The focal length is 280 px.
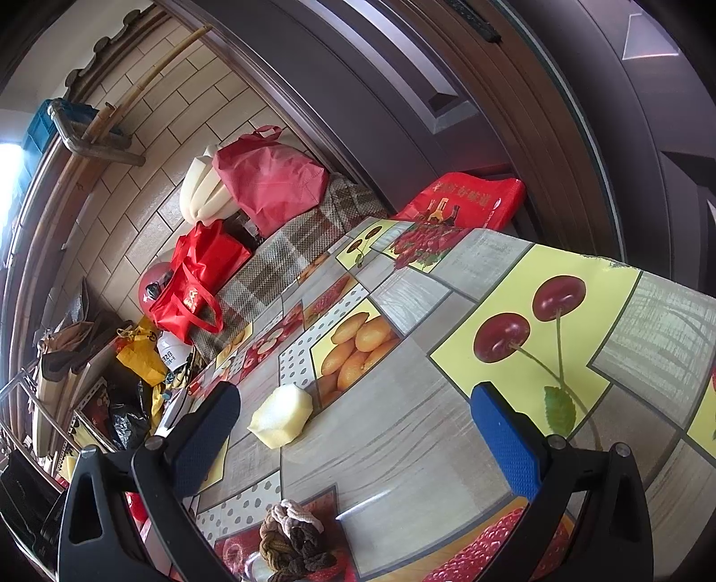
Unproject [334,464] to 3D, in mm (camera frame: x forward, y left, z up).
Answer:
(170, 14, -112)

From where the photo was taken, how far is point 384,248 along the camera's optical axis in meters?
0.414

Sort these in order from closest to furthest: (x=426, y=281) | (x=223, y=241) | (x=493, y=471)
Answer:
1. (x=493, y=471)
2. (x=426, y=281)
3. (x=223, y=241)

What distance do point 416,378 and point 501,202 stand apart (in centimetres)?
44.7

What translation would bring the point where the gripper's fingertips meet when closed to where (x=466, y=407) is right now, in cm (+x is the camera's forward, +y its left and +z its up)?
(0.8, -6.1, -2.1)

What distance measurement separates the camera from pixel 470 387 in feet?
0.476

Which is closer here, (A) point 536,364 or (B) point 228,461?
(A) point 536,364

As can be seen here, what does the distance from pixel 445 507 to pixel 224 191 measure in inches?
35.39

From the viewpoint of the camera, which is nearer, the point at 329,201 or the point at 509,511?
the point at 509,511

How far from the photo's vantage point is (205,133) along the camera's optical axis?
0.855 m

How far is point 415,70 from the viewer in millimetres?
421

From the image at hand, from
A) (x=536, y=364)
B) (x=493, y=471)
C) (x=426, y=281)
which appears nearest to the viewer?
(x=493, y=471)

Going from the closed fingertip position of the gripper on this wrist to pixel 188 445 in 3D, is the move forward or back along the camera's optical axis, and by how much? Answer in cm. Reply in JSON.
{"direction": "back", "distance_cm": 6.5}

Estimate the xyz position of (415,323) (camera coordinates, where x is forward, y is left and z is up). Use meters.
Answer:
(0.230, -0.051, -0.017)

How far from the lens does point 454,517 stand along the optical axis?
0.092m

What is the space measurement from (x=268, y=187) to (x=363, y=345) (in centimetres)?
59.0

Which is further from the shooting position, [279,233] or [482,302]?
[279,233]

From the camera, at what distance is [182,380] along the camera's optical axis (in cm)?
87.2

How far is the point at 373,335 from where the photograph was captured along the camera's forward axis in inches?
10.28

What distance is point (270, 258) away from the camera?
74.8 cm

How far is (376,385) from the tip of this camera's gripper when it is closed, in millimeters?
84

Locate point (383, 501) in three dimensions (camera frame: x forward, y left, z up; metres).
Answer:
(0.123, -0.016, -0.109)

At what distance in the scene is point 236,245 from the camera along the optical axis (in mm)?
767

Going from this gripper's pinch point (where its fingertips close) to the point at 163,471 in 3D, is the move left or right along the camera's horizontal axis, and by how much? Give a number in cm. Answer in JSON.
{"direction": "left", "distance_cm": 5.4}

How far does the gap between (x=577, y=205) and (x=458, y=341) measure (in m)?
0.237

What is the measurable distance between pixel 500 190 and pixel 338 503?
0.576 metres

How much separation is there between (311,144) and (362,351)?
0.799 m
